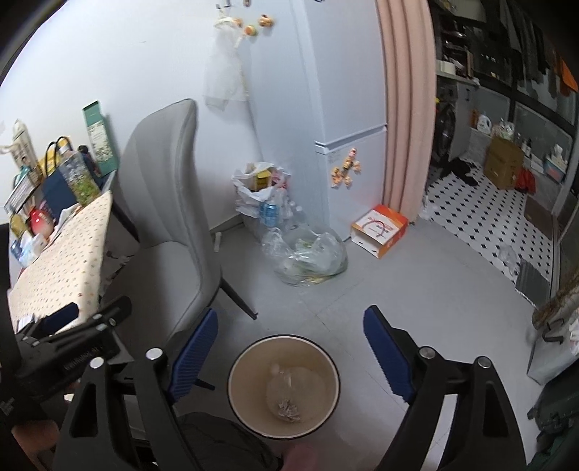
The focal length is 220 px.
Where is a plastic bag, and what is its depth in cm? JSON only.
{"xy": [306, 254], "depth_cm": 93.8}
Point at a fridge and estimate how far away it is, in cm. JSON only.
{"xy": [314, 74], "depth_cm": 56.3}
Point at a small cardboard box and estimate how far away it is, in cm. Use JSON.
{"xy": [383, 226], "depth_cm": 108.7}
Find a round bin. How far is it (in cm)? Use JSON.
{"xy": [250, 375], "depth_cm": 49.8}
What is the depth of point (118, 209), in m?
0.816
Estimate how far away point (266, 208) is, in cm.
99.0
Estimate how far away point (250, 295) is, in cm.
106.7
